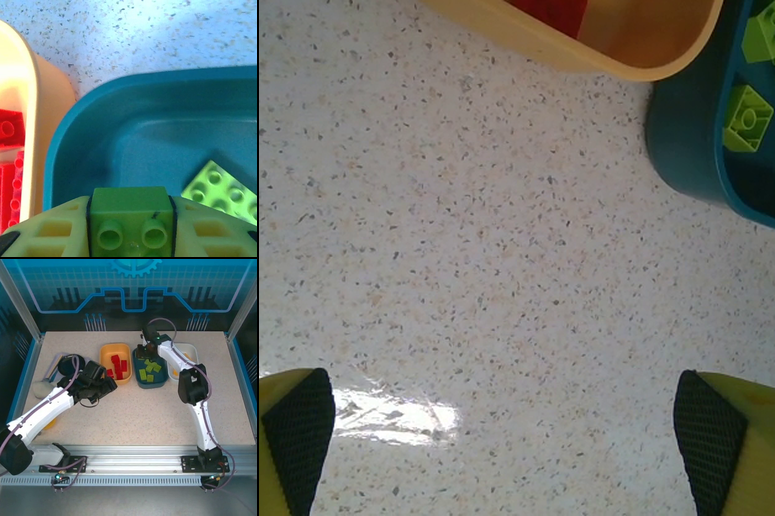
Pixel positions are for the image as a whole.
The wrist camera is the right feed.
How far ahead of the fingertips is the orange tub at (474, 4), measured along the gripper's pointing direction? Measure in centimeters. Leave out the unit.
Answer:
13.2
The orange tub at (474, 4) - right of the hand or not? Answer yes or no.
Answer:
No.
